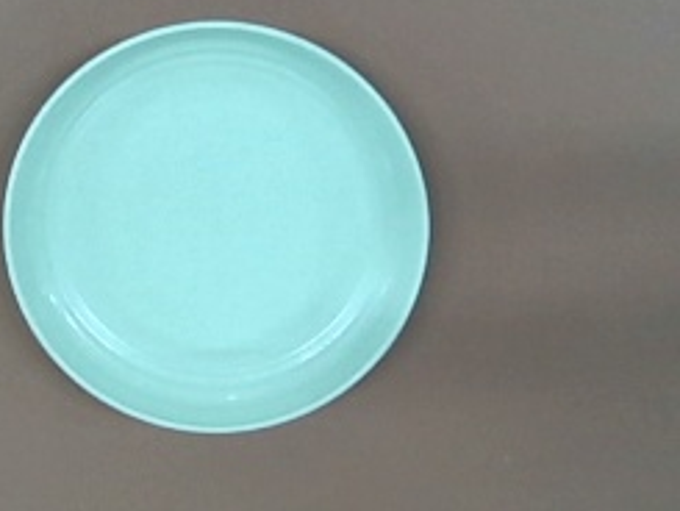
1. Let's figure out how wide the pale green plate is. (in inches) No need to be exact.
I'd estimate 8 in.
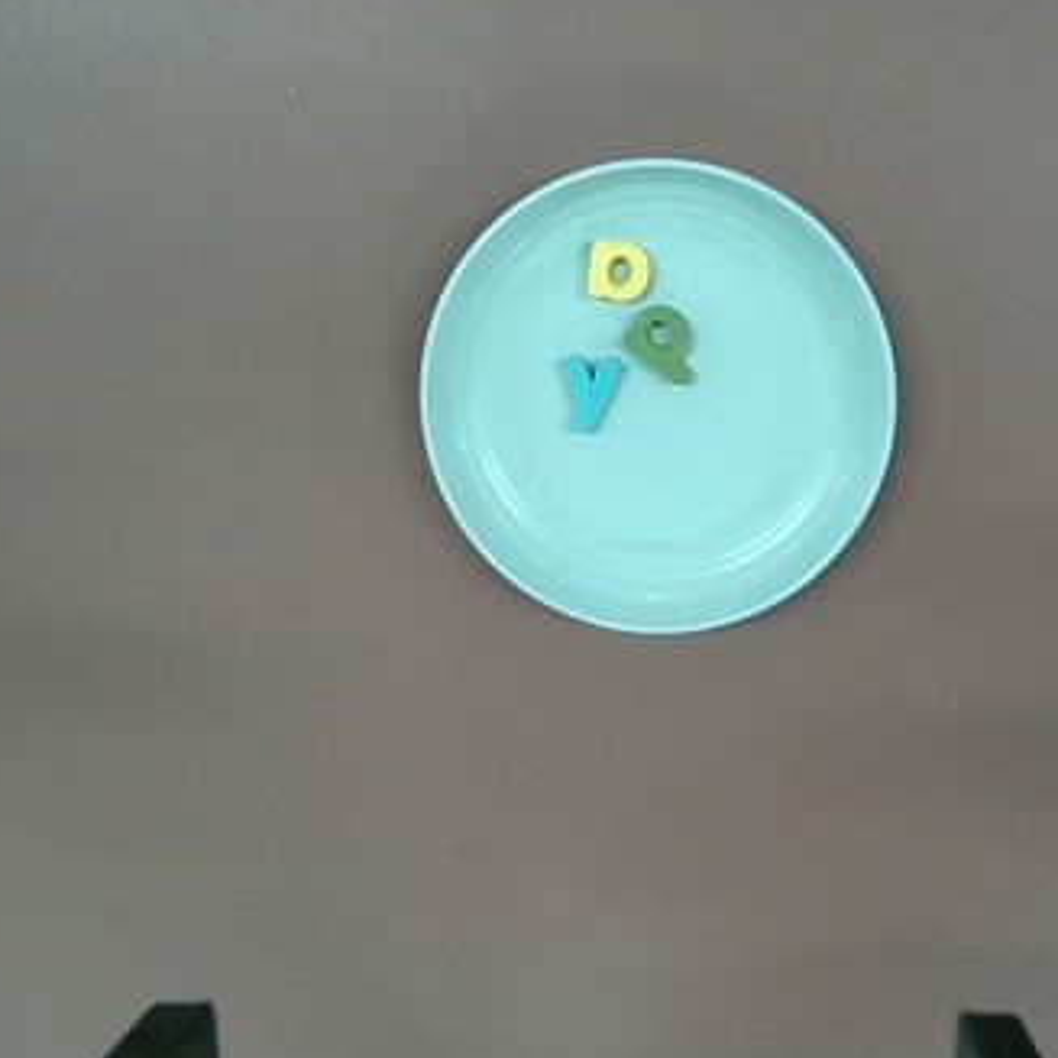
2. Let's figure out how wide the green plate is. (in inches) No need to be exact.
I'd estimate 8 in.
